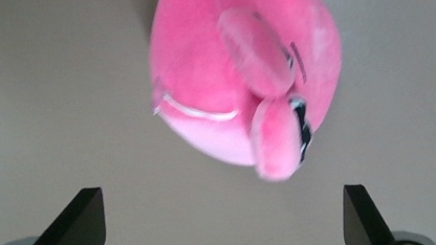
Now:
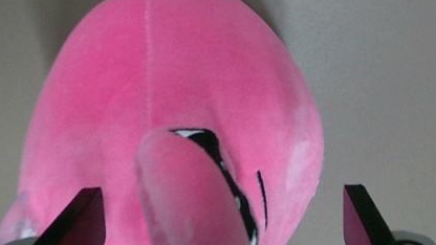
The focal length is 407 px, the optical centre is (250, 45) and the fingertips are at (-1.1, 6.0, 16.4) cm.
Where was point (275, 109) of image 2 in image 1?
[295, 5]
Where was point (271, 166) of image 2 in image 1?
[300, 41]
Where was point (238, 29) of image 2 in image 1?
out of view
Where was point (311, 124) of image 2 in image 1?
[325, 18]
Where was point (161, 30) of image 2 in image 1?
out of view
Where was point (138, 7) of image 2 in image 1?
out of view
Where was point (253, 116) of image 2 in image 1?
[281, 9]
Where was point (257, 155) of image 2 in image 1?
[289, 32]
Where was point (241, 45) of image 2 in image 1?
out of view
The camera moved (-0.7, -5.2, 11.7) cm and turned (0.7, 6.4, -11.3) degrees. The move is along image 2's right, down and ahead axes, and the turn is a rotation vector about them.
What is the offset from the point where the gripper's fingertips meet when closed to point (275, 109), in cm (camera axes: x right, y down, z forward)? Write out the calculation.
Match in image 1: (295, 5)
Lens distortion: small
With the camera's turn undone = (295, 5) rotated by (-0.7, -6.4, 11.3) degrees = (256, 15)
Parallax in y = 15 − 109 = -94 px
Pixels from centre = 15 − 45 = -30 px
Depth = (focal length × move down − pixels from centre × move ahead) ÷ parallax = (407 × (-5.2) − (-30) × 11.7) ÷ (-94) = (-2116.4 − (-351)) ÷ (-94) = -1765.4 ÷ (-94) = 18.8 cm
Right of the camera = (x − centre x) × depth ÷ focal length = (275 − 250) × 18.8 ÷ 407 = 1.2 cm
Down from the camera = (y − centre y) × depth ÷ focal length = (109 − 45) × 18.8 ÷ 407 = 3.0 cm
From the fingertips = (right, down, depth) − fingertips = (1.2, 3.0, 18.8) − (-1.1, 6.0, 16.4) = (2.3, -3.0, 2.4) cm
Between the fingers? no
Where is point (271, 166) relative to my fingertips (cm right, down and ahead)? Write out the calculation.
Match in image 1: (300, 41)
Lens distortion: small
With the camera's turn undone = (300, 41) rotated by (-0.7, -6.4, 11.3) degrees = (254, 51)
Parallax in y = 51 − 166 = -115 px
Pixels from centre = 51 − 45 = 6 px
Depth = (focal length × move down − pixels from centre × move ahead) ÷ parallax = (407 × (-5.2) − 6 × 11.7) ÷ (-115) = (-2116.4 − 70.2) ÷ (-115) = -2186.6 ÷ (-115) = 19.0 cm
Right of the camera = (x − centre x) × depth ÷ focal length = (271 − 250) × 19.0 ÷ 407 = 1.0 cm
Down from the camera = (y − centre y) × depth ÷ focal length = (166 − 45) × 19.0 ÷ 407 = 5.6 cm
From the fingertips = (right, down, depth) − fingertips = (1.0, 5.6, 19.0) − (-1.1, 6.0, 16.4) = (2.1, -0.4, 2.6) cm
Between the fingers? no
